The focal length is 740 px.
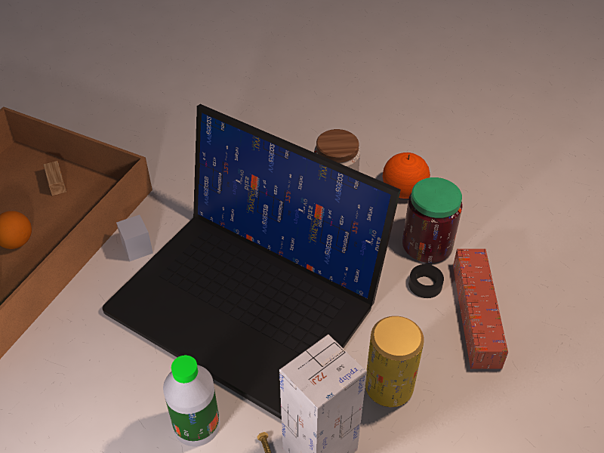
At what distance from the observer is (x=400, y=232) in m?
1.197

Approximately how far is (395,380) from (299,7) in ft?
3.316

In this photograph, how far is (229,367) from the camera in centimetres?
101.2

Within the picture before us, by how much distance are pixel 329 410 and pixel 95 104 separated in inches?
34.36

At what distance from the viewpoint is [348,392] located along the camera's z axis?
0.805 metres

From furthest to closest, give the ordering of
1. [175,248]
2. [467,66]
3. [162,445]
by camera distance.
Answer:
[467,66], [175,248], [162,445]

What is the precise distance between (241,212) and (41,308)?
12.82 inches

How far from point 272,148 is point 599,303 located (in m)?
0.536

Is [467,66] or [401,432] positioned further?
[467,66]

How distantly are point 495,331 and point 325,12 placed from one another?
91.0cm

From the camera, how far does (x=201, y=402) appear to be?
0.878 metres

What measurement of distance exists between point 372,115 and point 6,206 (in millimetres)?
673

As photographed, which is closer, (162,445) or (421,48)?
(162,445)

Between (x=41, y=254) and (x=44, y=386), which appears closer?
(x=44, y=386)

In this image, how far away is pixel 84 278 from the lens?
1.132 meters

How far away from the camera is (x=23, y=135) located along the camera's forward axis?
1.324m

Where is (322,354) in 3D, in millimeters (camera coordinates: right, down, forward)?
(22, 142, 818)

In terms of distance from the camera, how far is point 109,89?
57.32 inches

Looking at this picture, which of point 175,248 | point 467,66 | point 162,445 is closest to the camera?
point 162,445

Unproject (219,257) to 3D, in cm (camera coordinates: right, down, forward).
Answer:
(-12.8, 4.7, 114.6)

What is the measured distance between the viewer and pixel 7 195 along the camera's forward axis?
125.0 centimetres

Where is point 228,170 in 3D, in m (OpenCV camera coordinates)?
(-0.111, -0.085, 1.111)

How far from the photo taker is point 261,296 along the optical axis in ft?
3.587
